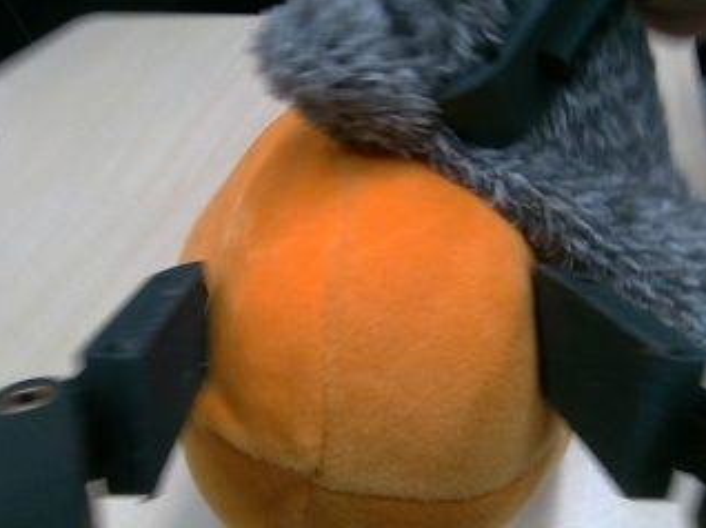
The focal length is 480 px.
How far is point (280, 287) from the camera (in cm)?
7.8
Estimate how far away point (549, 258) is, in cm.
9.5
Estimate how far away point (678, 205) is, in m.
0.093
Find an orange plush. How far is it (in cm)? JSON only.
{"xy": [374, 422], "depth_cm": 7.2}
